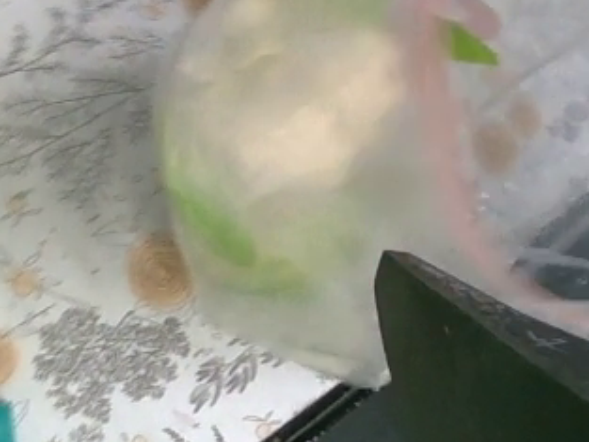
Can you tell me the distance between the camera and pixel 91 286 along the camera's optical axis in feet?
1.379

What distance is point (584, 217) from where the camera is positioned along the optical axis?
0.610 meters

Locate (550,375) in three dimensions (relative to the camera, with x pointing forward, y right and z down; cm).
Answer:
(9.5, 2.7, 1.6)

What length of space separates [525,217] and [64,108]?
0.325 m

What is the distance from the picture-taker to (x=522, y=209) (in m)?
0.586

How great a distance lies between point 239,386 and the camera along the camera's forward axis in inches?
17.94

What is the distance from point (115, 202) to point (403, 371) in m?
0.317

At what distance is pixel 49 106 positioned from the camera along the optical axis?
0.424 m

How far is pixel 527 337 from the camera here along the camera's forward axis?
108mm

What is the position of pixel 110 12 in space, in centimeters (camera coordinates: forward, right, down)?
(45.3, -10.7, -12.1)

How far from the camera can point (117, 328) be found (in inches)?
16.71

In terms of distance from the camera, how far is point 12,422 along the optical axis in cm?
38.0

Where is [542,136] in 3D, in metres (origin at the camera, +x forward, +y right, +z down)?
(0.606, 0.171, -0.061)

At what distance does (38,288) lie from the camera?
40.6 cm
